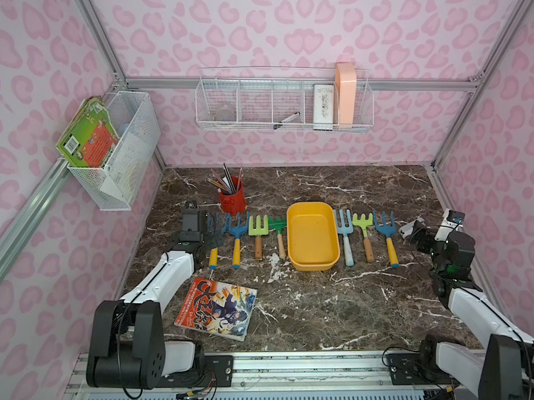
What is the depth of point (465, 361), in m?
0.550
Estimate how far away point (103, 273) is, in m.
0.891
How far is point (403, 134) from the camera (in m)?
1.164
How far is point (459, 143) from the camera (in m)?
1.135
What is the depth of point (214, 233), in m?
0.833
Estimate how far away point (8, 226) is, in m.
0.580
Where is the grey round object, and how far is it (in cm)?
(224, 113), 99.0 cm
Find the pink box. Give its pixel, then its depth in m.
(345, 73), 0.835 m
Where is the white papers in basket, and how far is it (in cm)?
(121, 180), 83.7 cm
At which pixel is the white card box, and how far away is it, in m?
(323, 95), 0.935 m
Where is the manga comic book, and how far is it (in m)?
(216, 307), 0.846 m
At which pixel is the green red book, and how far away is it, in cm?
(89, 138), 73.7 cm
